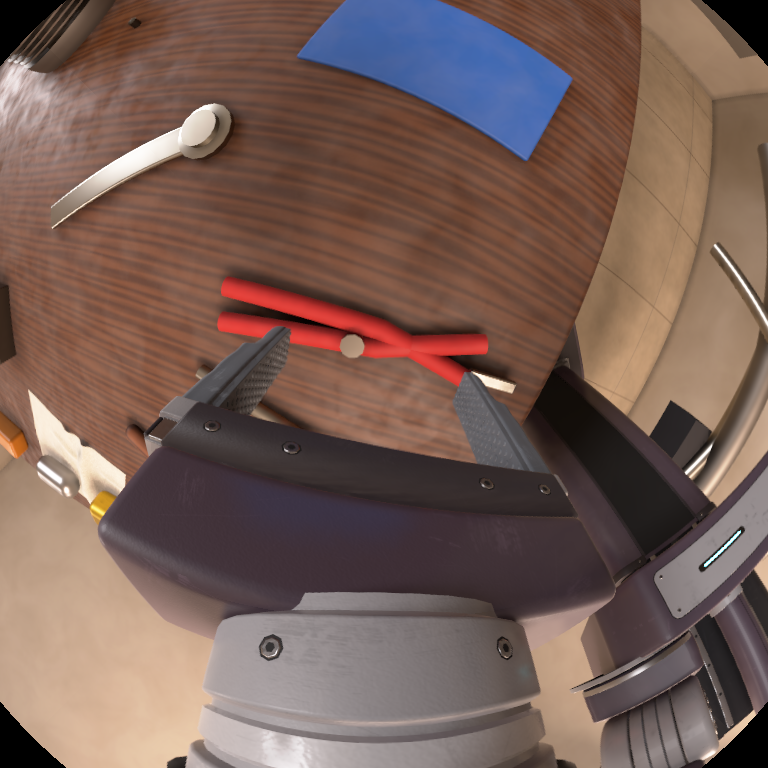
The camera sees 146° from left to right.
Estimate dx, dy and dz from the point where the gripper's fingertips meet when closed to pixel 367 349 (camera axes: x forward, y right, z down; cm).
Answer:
(5.7, -0.8, -1.8)

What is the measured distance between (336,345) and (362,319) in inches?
1.19

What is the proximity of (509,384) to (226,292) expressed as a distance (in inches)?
10.29

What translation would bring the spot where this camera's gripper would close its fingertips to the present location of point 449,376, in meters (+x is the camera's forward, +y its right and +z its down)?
(0.070, 0.062, 0.004)

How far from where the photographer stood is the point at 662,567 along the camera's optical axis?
141 mm

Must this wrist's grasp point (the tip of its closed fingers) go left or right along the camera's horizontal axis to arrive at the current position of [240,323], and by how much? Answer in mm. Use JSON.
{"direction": "left", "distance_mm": 116}

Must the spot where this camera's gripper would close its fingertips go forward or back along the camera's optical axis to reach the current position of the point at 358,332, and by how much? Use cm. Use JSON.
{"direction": "forward", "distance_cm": 5.4}

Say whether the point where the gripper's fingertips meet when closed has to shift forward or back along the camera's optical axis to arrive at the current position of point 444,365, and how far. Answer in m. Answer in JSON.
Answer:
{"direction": "forward", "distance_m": 0.066}

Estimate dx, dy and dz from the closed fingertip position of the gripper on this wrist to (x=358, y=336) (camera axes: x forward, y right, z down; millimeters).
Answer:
(49, -15, -27)

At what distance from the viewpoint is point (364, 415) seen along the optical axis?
291 mm

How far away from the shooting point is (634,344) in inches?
42.48

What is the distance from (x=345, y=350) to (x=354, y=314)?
30mm

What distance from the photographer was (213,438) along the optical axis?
0.199ft

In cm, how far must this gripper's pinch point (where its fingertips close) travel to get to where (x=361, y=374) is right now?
8.8

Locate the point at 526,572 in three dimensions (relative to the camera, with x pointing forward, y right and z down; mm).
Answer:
(48, 29, 38)

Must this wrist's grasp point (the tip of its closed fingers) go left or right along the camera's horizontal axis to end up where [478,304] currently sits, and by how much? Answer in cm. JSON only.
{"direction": "right", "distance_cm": 8.7}

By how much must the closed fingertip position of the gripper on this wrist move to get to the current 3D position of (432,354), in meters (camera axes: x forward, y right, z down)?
(0.063, 0.046, -0.014)

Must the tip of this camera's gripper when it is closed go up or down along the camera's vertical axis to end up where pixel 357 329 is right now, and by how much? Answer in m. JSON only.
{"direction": "up", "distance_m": 0.033}

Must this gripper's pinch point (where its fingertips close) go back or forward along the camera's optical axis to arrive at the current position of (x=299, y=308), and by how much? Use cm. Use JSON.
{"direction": "forward", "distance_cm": 4.1}

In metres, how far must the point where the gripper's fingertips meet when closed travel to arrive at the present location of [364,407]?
0.108
